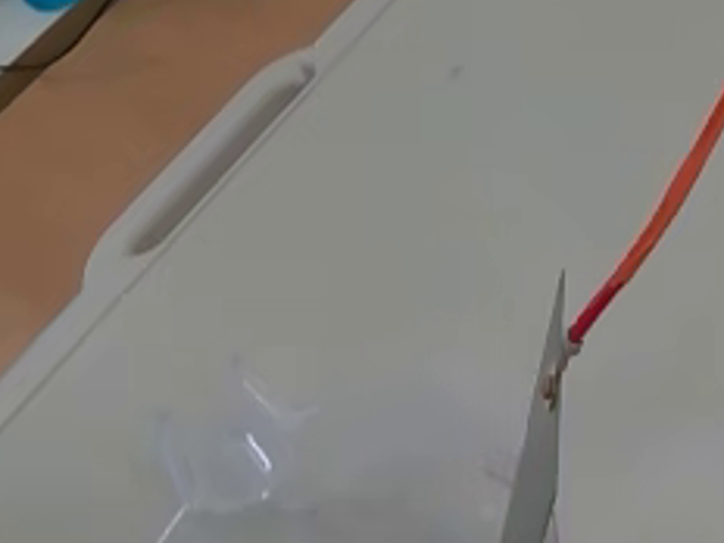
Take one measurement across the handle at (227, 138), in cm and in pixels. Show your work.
Physical span: about 12.6 cm
Endpoints: (87, 284), (306, 57)
Span in the image = sqrt((306 - 87)^2 + (284 - 57)^2) = 315 px
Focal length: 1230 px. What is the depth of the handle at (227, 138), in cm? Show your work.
Distance from the camera = focal length * physical span / span in the image = 1230 * 12.6 / 315 = 49.2 cm
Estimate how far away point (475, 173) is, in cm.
42.8
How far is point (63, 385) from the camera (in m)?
0.410
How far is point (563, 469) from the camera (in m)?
0.345
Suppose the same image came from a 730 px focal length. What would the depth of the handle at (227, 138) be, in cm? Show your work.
Distance from the camera = focal length * physical span / span in the image = 730 * 12.6 / 315 = 29.2 cm
